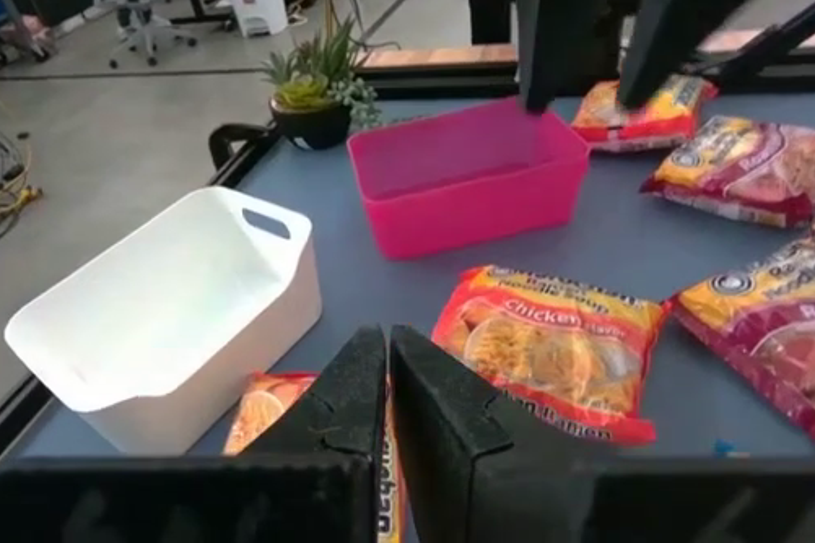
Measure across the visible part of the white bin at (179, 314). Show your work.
Actual size ≈ 19.7 cm
Edge pixels: (72, 409), (280, 208)
Size in the image = √((280 - 72)² + (409 - 208)²) = 289 px
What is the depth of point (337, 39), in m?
0.60
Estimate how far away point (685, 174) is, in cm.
41.1
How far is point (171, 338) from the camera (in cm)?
42.5
